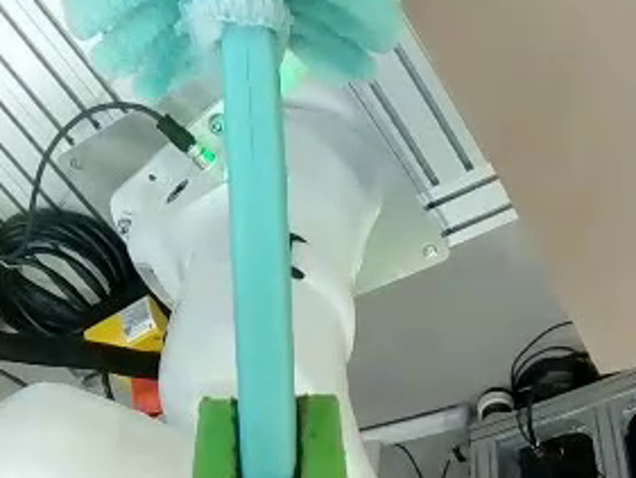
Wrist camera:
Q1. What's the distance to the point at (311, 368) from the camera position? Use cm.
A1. ~44.5 cm.

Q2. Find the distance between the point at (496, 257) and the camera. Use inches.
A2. ~62.1 in.

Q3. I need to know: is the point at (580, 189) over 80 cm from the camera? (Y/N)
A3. N.

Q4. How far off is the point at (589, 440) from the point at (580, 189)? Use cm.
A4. ~121.2 cm.

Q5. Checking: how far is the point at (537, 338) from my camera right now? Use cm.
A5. ~169.6 cm.

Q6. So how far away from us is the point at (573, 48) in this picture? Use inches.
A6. ~16.1 in.

